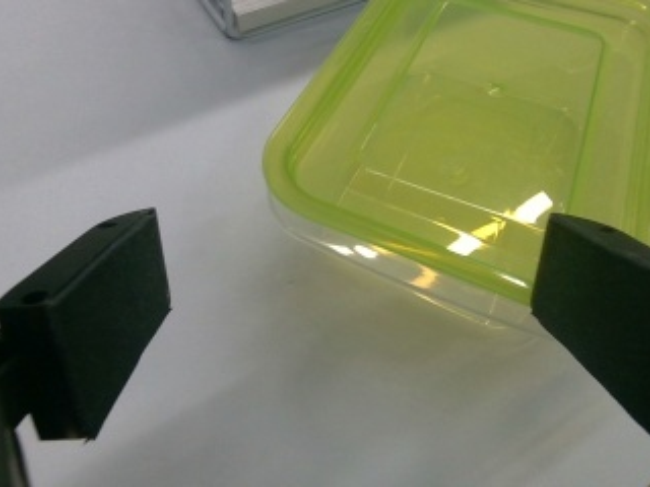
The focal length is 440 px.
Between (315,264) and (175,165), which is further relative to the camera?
(175,165)

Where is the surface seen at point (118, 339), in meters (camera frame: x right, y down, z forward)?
(-0.037, 0.017, 0.078)

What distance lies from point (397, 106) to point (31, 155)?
0.534ft

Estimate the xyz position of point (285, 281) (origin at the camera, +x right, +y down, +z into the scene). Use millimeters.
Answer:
(-14, 13, 158)

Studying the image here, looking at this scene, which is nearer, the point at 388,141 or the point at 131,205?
the point at 131,205

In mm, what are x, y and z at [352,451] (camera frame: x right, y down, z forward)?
(8, 61, 128)

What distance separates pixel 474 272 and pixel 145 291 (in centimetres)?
7.4

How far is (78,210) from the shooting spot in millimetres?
170

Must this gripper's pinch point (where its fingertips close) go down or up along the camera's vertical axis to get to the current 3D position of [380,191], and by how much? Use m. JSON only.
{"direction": "up", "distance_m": 0.028}

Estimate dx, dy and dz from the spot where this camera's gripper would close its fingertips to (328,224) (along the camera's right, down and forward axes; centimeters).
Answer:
(-0.8, -1.2, 0.3)

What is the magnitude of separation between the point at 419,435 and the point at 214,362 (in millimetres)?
67

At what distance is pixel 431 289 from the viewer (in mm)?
159

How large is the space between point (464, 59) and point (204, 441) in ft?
0.692

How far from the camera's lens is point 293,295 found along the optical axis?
15.5 cm

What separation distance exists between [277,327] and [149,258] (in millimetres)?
68

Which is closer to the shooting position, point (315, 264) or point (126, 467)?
point (126, 467)

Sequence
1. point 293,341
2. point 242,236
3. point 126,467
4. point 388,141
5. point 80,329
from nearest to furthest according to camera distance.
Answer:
point 80,329
point 126,467
point 293,341
point 242,236
point 388,141

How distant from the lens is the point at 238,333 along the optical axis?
0.146 metres

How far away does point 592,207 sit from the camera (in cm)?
18.0

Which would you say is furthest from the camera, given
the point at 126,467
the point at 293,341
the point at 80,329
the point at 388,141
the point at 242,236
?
the point at 388,141

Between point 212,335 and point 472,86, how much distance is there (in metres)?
0.170

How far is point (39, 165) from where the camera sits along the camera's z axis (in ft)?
0.595

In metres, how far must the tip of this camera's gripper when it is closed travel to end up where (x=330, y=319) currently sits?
0.043

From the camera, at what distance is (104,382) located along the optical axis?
7.4 cm

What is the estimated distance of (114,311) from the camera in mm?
77

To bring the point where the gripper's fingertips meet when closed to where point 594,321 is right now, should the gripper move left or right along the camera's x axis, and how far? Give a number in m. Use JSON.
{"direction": "right", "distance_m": 0.042}

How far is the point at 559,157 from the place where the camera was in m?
0.194
